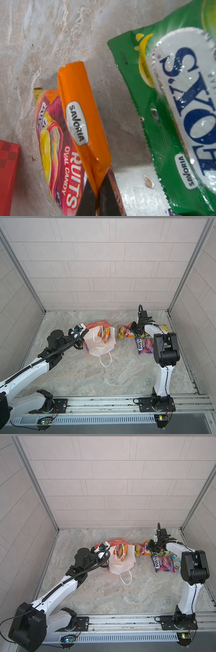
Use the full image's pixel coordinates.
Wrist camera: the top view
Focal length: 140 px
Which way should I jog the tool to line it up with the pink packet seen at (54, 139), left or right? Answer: left
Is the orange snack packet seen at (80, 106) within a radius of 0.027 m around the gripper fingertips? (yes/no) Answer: no
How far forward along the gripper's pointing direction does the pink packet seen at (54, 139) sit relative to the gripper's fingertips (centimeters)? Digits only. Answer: 2.9
